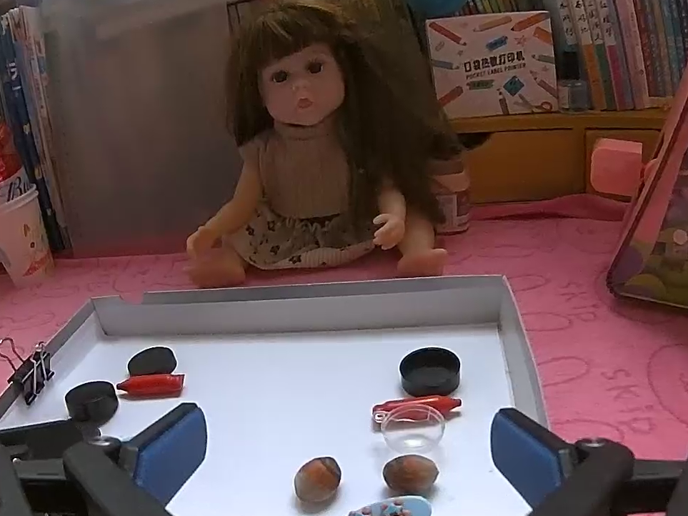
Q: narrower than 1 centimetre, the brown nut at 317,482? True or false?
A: false
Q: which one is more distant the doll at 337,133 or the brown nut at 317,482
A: the doll
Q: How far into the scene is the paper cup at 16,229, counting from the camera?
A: 48 centimetres
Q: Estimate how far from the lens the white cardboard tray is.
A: 32 centimetres
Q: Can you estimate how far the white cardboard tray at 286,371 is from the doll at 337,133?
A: 20 centimetres
